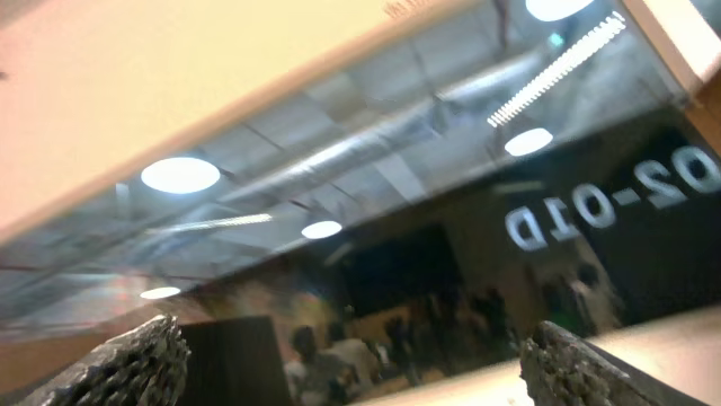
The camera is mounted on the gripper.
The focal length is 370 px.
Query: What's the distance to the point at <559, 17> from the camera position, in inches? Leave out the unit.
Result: 38.2
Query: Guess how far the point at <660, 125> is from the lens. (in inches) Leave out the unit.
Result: 31.8
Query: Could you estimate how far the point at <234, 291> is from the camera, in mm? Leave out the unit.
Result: 1231
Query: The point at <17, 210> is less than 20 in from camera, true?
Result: no
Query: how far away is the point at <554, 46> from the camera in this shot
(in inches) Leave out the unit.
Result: 38.8
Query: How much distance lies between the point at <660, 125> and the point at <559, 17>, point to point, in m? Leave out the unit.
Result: 0.386
